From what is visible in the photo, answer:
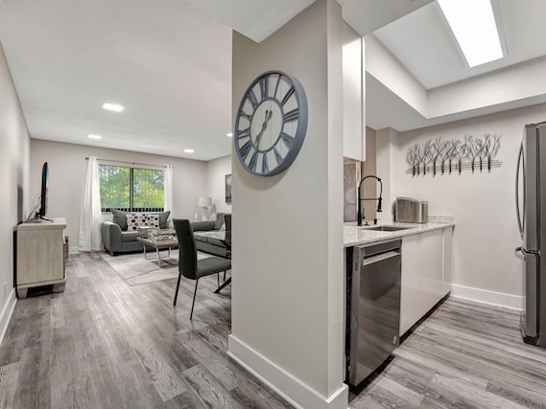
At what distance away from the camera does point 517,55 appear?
2267mm

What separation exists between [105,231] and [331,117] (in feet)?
19.4

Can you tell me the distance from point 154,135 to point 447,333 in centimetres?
536

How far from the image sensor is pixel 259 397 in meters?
1.47

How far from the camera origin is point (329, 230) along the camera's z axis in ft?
4.26

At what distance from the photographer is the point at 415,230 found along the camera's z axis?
2.10m

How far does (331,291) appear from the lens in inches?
51.6

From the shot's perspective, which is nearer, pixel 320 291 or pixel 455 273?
pixel 320 291

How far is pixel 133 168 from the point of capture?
268 inches

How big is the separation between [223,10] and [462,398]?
2520mm

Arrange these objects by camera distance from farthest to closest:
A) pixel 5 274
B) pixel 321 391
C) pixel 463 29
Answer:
pixel 5 274, pixel 463 29, pixel 321 391

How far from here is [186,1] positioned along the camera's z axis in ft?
4.38

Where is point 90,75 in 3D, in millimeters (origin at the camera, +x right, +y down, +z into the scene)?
(-1870, -1335, 2765)

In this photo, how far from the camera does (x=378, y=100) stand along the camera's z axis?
2505 millimetres

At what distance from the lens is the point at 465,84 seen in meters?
2.72

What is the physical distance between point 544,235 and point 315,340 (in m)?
2.01

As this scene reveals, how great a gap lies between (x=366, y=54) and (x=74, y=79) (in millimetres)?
2983

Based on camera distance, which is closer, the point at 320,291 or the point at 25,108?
the point at 320,291

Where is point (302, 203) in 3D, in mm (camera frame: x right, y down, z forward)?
(166, -5, 1416)

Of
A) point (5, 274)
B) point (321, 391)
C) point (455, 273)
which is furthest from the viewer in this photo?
point (455, 273)

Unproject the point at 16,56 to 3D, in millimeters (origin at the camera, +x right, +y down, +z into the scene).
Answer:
(-2301, -1340, 2448)

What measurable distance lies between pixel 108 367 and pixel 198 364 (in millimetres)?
574
